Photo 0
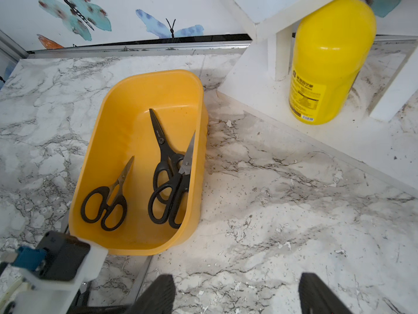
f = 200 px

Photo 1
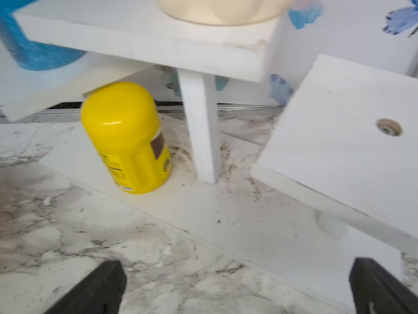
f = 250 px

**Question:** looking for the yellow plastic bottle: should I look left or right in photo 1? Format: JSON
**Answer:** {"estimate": "left"}

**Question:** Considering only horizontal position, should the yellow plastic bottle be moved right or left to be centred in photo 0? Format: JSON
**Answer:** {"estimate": "left"}

